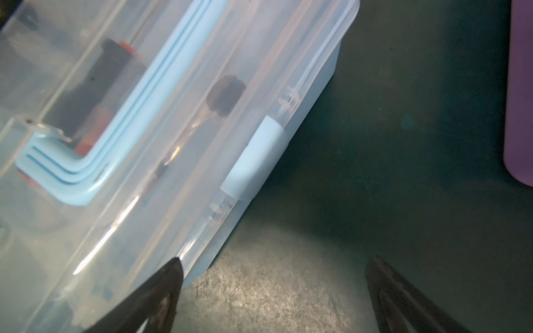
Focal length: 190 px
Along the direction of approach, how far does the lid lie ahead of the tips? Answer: 0.032 meters
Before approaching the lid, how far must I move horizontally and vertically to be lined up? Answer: 0.061 meters to the left; 0.078 meters up
